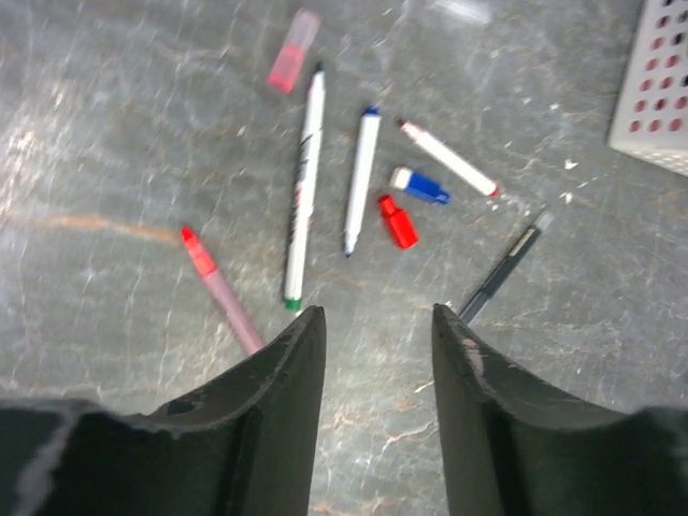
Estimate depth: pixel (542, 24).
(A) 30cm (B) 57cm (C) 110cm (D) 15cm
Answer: (A)
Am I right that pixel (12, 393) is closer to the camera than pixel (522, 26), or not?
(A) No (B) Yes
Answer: (B)
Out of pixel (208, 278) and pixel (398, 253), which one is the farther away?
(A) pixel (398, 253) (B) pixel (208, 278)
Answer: (A)
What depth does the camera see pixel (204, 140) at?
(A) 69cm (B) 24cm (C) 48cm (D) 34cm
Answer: (B)
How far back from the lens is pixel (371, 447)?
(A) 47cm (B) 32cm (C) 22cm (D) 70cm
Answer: (B)
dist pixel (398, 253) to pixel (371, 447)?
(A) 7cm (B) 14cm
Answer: (B)
